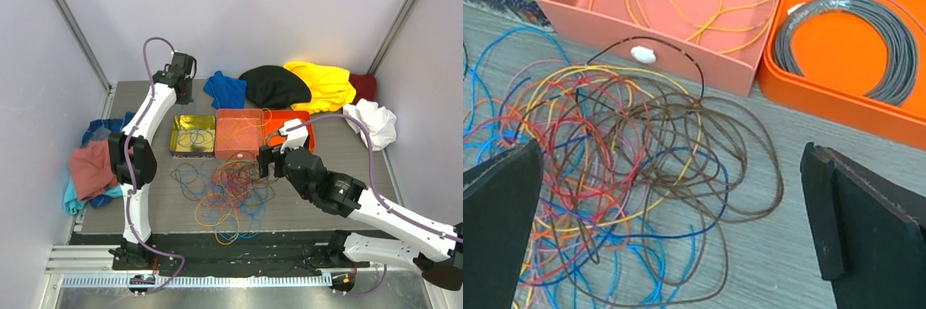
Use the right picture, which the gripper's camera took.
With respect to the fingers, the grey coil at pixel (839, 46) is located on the right.
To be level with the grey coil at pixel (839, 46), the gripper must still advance 228 mm.
